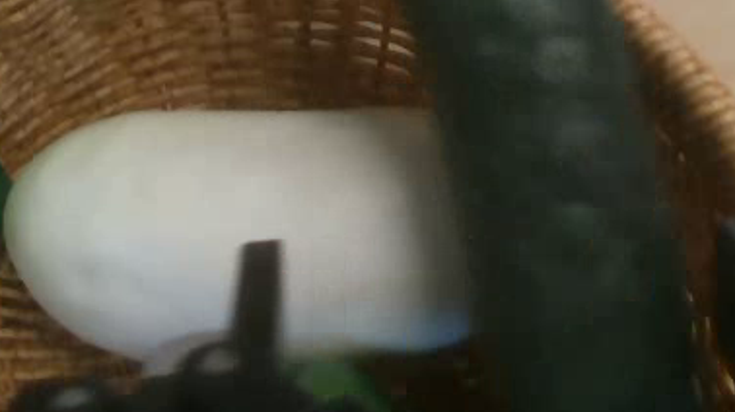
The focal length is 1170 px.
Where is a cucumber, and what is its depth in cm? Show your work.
Position in the image: (574, 249)
Opposite edges: (425, 61), (613, 13)
Size in the image = √((613 - 425)² + (61 - 13)²) = 194 px
Real size ≈ 3.0 cm
Distance from the camera = focal length · real size / size in the image = 1170 · 3.0 / 194 = 18.1 cm
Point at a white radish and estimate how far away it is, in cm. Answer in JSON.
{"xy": [133, 214], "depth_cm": 25.3}
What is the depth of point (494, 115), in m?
0.18
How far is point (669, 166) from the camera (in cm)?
24.0
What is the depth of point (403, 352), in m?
0.26
